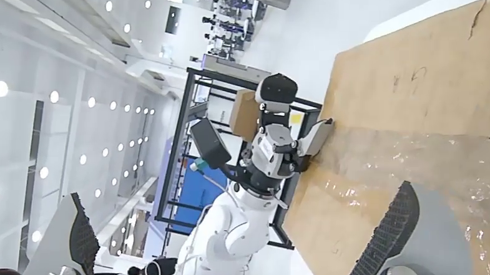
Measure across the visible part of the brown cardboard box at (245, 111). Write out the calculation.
True size ≈ 23.4 cm
Edges: (240, 137), (250, 90)
Size in pixels = √((250 - 240)² + (137 - 90)²) = 48 px
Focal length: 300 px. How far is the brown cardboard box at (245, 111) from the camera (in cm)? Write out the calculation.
Distance = focal length × true size / size in pixels = 300 × 23.4 / 48 = 146.2 cm
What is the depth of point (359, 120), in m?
0.29
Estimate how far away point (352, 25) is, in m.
2.23
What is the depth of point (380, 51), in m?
0.27
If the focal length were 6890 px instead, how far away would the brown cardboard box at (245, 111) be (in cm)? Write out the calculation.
Distance = focal length × true size / size in pixels = 6890 × 23.4 / 48 = 3358.9 cm
